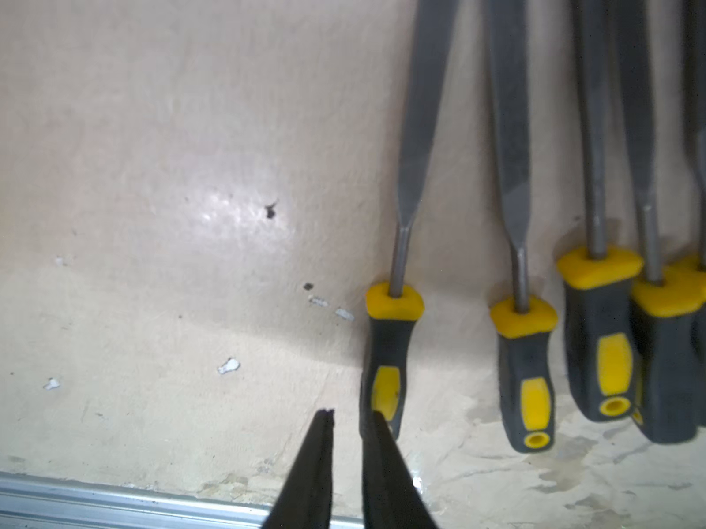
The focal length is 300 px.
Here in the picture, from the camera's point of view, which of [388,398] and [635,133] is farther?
[388,398]

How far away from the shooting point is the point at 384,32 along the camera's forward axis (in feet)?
0.207

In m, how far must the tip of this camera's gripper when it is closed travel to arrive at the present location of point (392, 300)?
0.042

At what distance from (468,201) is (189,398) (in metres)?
0.131

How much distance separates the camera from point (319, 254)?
0.294 ft

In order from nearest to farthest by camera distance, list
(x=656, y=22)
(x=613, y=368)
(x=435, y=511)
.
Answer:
(x=656, y=22), (x=613, y=368), (x=435, y=511)

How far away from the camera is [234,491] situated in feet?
0.543

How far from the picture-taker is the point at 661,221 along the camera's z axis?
0.268 ft

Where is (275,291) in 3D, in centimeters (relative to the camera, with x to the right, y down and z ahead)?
(-2.6, 0.8, 9.7)

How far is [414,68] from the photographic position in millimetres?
65

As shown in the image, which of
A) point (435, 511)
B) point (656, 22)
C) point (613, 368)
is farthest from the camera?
point (435, 511)

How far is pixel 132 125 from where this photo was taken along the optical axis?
0.241 feet

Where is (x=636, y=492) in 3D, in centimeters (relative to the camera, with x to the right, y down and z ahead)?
(14.2, 10.7, 15.1)

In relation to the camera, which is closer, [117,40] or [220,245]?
[117,40]

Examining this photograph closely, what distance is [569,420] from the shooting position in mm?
125

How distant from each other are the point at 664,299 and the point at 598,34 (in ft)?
0.206

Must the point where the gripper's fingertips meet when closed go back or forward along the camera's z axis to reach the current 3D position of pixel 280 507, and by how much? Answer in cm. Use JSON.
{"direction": "back", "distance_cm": 3.6}

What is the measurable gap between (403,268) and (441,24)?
0.182 ft

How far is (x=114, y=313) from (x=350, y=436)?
0.105m

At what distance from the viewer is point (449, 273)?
9.1 centimetres

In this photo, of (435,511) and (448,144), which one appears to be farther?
(435,511)

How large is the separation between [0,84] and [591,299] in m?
0.157

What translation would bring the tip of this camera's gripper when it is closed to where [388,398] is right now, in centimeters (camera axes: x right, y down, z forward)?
(1.3, -0.7, 0.6)

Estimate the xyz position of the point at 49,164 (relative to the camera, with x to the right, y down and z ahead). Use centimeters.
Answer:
(-8.2, -2.5, 7.9)

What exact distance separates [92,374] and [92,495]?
0.352 feet

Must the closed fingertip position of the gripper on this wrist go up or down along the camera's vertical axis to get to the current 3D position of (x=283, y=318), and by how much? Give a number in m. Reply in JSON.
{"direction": "up", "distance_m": 0.033}

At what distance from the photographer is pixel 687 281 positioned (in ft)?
0.262
